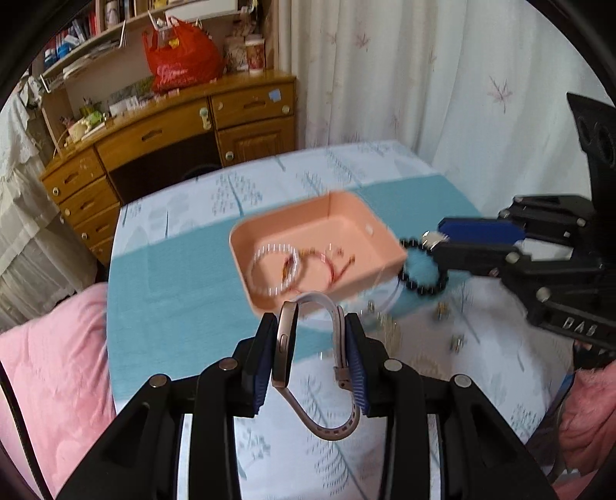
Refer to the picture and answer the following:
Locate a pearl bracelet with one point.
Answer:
[274, 271]

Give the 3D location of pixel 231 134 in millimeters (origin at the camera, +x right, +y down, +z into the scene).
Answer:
(-306, -511, 825)

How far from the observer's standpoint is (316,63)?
60.3 centimetres

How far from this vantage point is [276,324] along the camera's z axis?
113 millimetres

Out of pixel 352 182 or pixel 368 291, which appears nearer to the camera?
pixel 368 291

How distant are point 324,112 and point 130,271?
768mm

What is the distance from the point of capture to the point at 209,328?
0.812 feet

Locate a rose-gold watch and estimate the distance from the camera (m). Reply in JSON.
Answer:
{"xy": [286, 346], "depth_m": 0.102}

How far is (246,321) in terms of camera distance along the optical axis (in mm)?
255

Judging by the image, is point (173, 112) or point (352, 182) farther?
point (173, 112)

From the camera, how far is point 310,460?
0.170m

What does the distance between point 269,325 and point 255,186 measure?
0.335 m

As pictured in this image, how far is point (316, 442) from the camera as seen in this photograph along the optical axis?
18.2 centimetres

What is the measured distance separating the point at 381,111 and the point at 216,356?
2.265 feet

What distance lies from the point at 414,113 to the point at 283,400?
0.627m

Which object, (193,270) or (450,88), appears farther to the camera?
(450,88)

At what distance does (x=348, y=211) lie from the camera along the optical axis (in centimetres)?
33.0

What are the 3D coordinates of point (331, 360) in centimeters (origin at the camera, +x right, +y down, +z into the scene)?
(2.6, 10.4, 23.2)

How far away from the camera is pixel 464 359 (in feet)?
0.738
